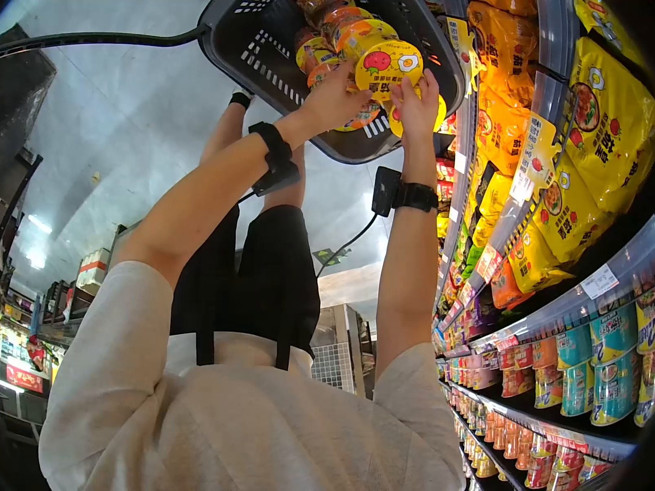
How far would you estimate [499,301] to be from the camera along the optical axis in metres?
0.686

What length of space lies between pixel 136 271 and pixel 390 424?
29.6 centimetres

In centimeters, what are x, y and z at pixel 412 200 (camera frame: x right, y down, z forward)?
(12.2, -6.3, 34.1)

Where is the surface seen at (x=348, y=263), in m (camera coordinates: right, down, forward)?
(0.192, 0.168, 2.289)

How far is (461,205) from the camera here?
89.7 centimetres

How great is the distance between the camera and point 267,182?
324mm

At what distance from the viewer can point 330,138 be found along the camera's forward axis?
639mm

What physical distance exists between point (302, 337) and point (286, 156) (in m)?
0.356

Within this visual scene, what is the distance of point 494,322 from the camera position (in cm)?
98.4

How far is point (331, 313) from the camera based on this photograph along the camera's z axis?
11.630ft

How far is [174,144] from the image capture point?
89.9 cm

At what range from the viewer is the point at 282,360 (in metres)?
0.426

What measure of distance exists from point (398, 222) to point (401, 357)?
0.190 meters

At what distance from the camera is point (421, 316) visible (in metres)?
0.306

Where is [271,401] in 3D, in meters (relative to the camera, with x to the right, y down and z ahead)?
(-0.054, 0.158, 0.216)

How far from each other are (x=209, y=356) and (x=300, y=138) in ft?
1.180
